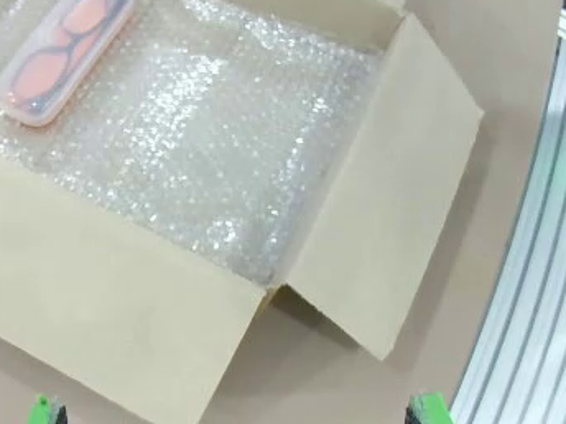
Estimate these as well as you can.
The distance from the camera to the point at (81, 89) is 50 cm.
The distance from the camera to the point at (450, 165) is 47 cm.
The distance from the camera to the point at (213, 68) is 52 cm.
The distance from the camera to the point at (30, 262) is 38 cm.
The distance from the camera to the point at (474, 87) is 56 cm.
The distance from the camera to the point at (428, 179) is 45 cm.
